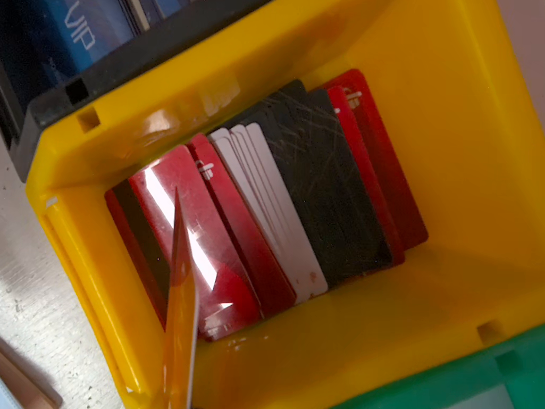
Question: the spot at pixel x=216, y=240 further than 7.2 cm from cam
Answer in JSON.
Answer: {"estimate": true}

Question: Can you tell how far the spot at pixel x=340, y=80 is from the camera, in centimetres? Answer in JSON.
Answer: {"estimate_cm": 18.9}

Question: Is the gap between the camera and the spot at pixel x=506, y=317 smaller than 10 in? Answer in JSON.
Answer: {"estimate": true}

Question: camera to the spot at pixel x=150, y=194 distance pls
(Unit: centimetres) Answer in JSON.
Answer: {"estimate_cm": 17.3}

